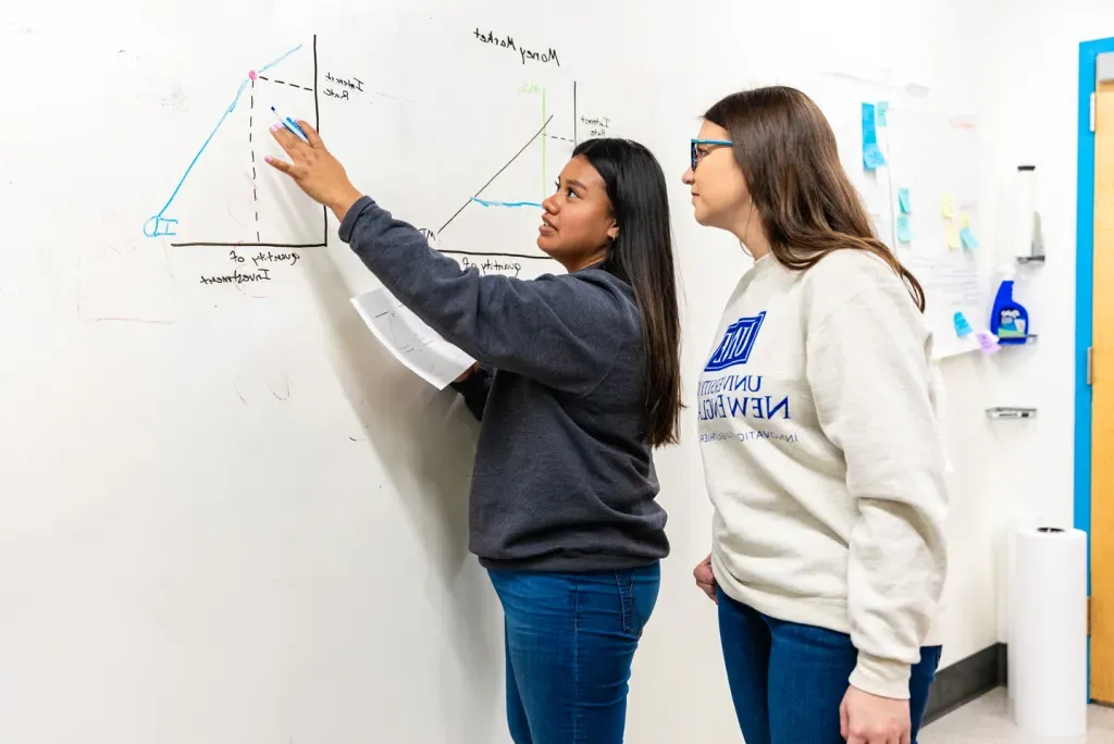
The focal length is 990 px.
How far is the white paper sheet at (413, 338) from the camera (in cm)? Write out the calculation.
Endpoints: (357, 295), (460, 378)
Physical size ≈ 21.3 cm
Apparent size = √((460 - 357)² + (378 - 295)²) = 132 px
Distance from the camera = focal length · physical size / apparent size = 990 · 21.3 / 132 = 159.8 cm
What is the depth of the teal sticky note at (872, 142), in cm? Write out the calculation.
Endpoints: (872, 103), (874, 170)
Physical size ≈ 18.3 cm
Apparent size = √((874 - 872)² + (170 - 103)²) = 67 px
Distance from the camera = focal length · physical size / apparent size = 990 · 18.3 / 67 = 270.4 cm
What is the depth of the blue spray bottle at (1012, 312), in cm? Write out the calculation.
Endpoints: (1009, 279), (1009, 344)
Physical size ≈ 21.1 cm
Apparent size = 344 - 279 = 65 px
Distance from the camera = focal length · physical size / apparent size = 990 · 21.1 / 65 = 321.4 cm
